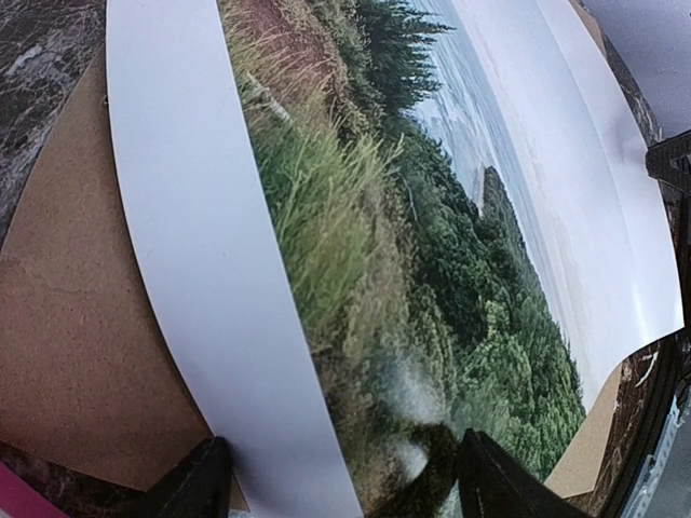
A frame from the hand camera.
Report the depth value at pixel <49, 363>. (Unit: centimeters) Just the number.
8.2
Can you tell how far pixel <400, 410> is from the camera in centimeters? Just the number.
11.9
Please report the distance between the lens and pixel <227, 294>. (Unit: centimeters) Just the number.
10.4
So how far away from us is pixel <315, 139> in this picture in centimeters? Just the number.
11.9
